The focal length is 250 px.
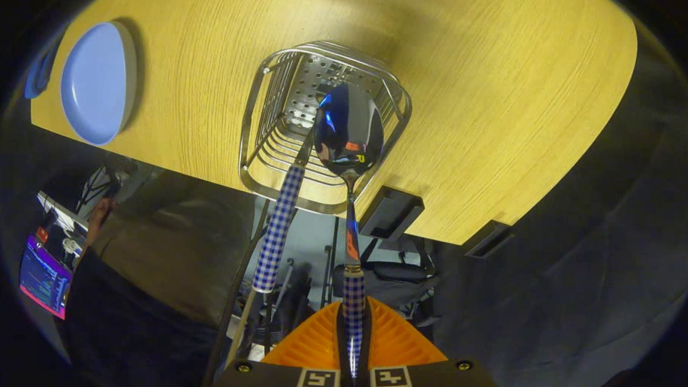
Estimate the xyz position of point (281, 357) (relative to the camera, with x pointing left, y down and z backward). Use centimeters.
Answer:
(2.6, 7.3, -7.4)

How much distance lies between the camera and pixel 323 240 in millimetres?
1475

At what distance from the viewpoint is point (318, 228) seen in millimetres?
1413

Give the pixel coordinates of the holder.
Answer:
(260, 128)

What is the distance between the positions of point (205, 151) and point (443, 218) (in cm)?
32.5

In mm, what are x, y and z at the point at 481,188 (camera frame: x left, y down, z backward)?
(-172, -8, -275)

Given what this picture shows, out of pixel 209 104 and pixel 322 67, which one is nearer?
pixel 322 67

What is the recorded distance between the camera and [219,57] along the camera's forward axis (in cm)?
17.5

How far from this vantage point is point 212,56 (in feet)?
0.57

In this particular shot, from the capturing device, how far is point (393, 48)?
168 millimetres

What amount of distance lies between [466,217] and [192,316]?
1.511 ft

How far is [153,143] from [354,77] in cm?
26.7

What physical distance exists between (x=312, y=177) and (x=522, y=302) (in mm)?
730

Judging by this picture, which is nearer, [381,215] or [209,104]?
[209,104]

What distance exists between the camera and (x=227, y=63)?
0.18 m

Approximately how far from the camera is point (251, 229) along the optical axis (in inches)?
22.80

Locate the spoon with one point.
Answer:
(348, 128)

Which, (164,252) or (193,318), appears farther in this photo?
(164,252)

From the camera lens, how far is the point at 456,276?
0.95 metres
